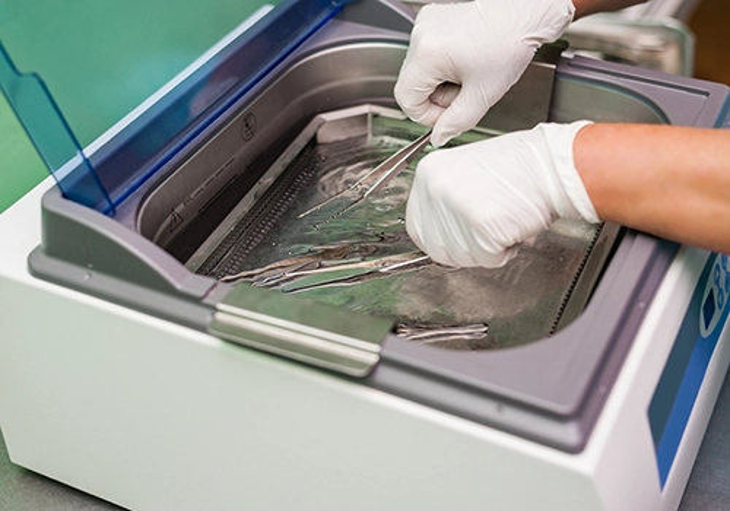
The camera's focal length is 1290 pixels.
Question: Am I right that the white latex glove near (495,194) is closer to the camera than the metal forceps near (378,174), or not?
Answer: yes

Question: Guess how far the glove cuff near (568,171) is from the lens. Report lengths in centimeters. No need to be exact. Just the number.
Answer: 78

Question: I'd like to know the distance between the spot at (76,69) and the metal forceps near (378,174). Report lengths in centimeters. No need to be exact. Just the number.
Answer: 25

Question: How much more depth does the spot at (190,133) have than the spot at (561,399), in centimeters? No need to be exact. Just the number.
Answer: 19

Question: What distance separates the spot at (511,229) from the camera, in centimeters? No need to be exact. Just the number.
Answer: 79

Question: what depth is the spot at (76,69) at
Report lengths in centimeters. No need to be exact. Just the number.
Answer: 82

Question: How far is it from the glove cuff near (568,171) over to the white latex glove near (495,194), in centimeters? No need to be exact. Just the number.
Answer: 5

